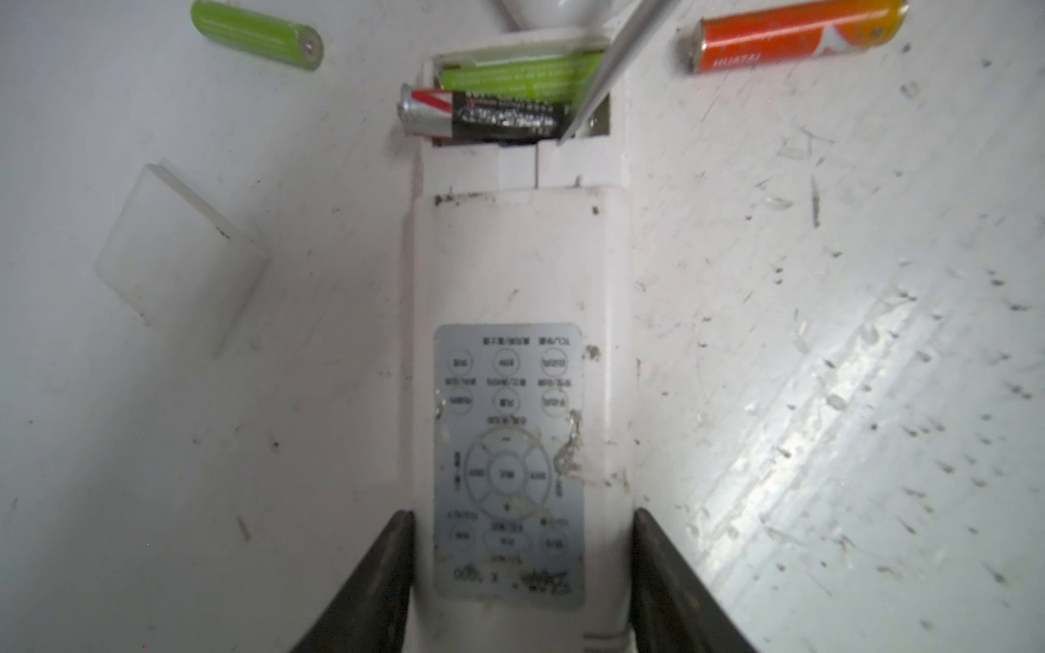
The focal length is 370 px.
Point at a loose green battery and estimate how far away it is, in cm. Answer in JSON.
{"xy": [257, 34], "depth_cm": 11.1}
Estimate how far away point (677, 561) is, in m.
0.074
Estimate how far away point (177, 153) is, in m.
0.126
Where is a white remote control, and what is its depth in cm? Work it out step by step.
Position in the image: (520, 254)
Endpoints: (412, 419), (627, 418)
Size in the image = sqrt((627 - 412)**2 + (419 - 418)**2) = 215 px
Actual size ~ 5.1 cm
Depth = focal length * actual size / size in the image = 370 * 5.1 / 215 = 8.8 cm
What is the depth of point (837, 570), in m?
0.087
